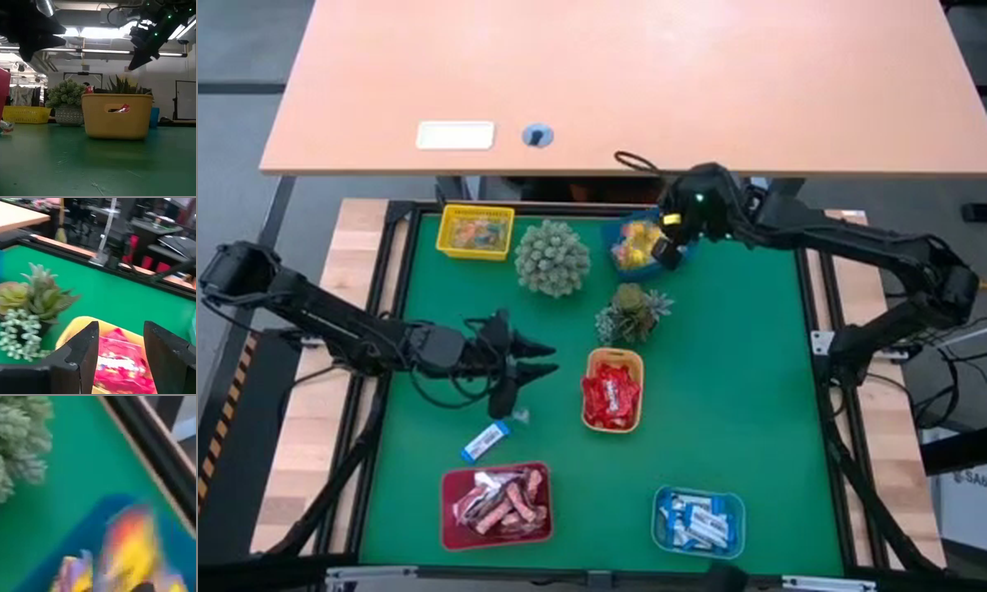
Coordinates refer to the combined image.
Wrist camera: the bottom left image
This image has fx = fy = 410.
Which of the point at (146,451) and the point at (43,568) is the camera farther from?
the point at (146,451)
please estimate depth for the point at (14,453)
0.268 m
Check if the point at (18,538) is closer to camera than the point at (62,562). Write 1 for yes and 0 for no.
0
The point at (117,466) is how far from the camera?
0.370 m
